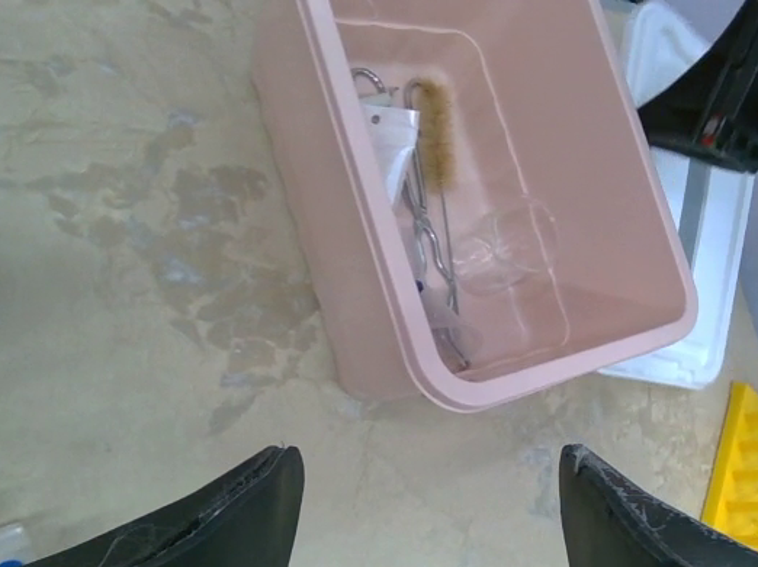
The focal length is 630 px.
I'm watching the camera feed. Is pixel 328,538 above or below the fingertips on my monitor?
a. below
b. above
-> a
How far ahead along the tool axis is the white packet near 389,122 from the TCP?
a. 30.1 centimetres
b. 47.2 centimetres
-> a
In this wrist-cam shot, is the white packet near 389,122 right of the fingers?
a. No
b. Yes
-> a
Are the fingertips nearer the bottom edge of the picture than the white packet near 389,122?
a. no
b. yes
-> b
